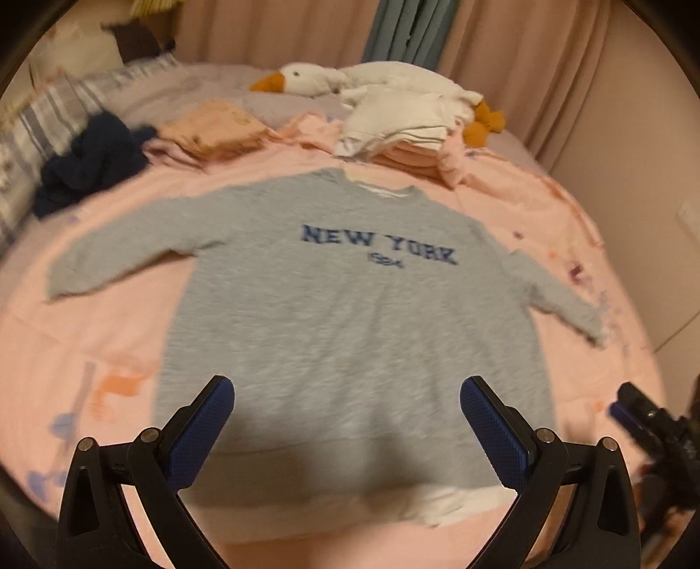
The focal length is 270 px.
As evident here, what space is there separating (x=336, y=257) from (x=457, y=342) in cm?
16.9

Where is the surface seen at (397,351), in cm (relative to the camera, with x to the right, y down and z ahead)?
(4.5, 4.6, 24.5)

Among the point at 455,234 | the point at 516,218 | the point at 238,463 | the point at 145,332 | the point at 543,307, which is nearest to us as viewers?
the point at 238,463

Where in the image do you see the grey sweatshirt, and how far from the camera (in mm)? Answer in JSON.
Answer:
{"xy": [350, 315], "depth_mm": 264}

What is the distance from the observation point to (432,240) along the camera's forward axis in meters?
0.39

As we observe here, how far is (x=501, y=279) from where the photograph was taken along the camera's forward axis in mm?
359

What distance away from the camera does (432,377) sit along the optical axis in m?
0.23

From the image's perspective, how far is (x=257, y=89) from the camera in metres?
0.59

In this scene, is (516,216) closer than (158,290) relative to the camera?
No

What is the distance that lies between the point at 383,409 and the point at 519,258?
0.38m

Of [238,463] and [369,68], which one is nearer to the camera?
[238,463]

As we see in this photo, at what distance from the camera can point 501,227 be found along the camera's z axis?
47.9cm

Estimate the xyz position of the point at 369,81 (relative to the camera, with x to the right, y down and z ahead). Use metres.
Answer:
(0.066, -0.710, 0.659)

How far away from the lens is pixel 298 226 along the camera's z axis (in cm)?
34.0

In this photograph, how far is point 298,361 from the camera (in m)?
0.22

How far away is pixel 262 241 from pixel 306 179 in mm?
173

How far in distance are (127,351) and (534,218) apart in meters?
0.83

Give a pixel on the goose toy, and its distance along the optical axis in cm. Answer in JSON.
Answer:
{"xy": [332, 81], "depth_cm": 70.0}

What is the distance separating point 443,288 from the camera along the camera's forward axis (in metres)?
0.33
